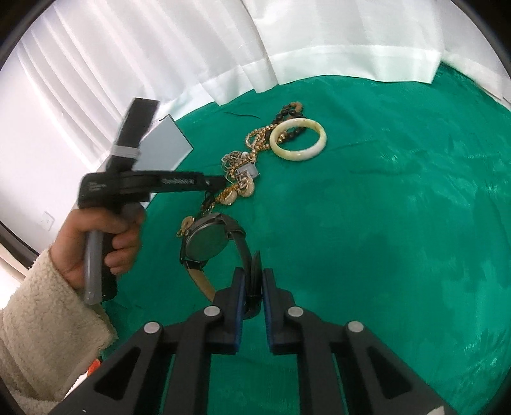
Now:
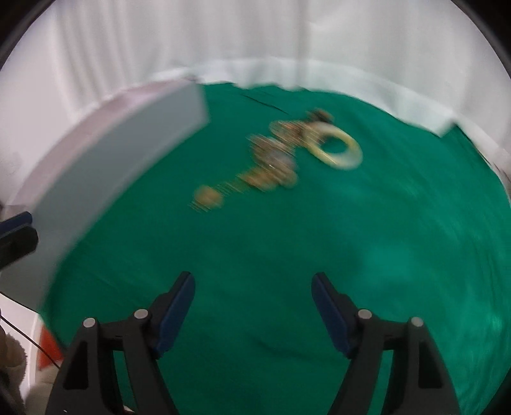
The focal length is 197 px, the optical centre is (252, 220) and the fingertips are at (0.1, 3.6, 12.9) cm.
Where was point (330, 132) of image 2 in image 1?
[292, 125]
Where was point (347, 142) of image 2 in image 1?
[313, 129]
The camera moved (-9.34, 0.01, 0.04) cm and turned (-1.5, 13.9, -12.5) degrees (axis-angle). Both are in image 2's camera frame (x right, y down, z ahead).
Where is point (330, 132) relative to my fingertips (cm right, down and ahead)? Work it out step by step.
In image 1: (292, 125)
Lens distortion: too large to triangulate
Depth ≈ 27.0 cm
Right of the camera ≈ 12.4 cm
Down from the camera ≈ -13.8 cm
Offset = (right, down, depth) - fingertips = (12.4, -13.8, 27.0) - (0.1, 3.6, 12.9) = (12.3, -17.4, 14.1) cm
Is that point where the fingertips would close? no
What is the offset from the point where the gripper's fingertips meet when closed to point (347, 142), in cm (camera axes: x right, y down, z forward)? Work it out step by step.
In image 1: (313, 129)
Lens distortion: too large to triangulate
Depth ≈ 26.2 cm
Right of the camera ≈ 14.7 cm
Down from the camera ≈ -12.1 cm
Offset = (right, down, depth) - fingertips = (14.7, -12.1, 26.2) - (0.1, 3.6, 12.9) = (14.6, -15.7, 13.3) cm
Is that point where the fingertips would close? no
